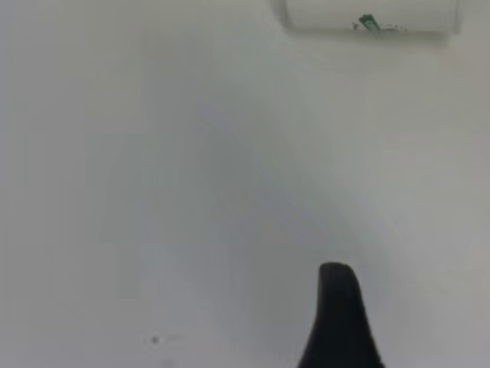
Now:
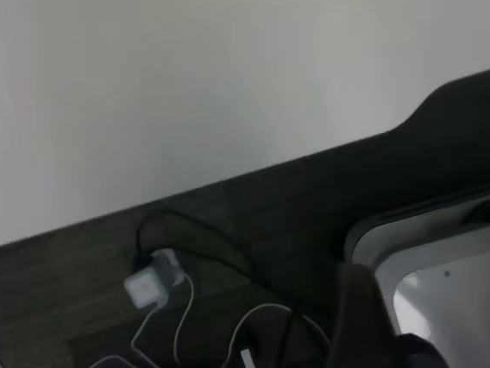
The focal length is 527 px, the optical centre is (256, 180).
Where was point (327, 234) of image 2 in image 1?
out of view
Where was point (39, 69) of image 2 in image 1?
out of view
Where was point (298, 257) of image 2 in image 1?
out of view
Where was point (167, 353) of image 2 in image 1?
out of view
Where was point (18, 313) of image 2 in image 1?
out of view
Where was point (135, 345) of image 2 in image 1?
out of view
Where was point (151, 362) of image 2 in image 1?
out of view
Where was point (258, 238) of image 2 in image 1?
out of view
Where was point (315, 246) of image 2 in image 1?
out of view
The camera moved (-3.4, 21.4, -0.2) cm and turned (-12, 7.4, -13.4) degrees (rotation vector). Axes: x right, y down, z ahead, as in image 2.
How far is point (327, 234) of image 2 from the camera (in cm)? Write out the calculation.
In image 1: out of view, so can't triangulate
Depth ≈ 135.8 cm
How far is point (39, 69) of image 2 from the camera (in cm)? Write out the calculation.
In image 1: out of view, so can't triangulate
Depth ≈ 45.8 cm
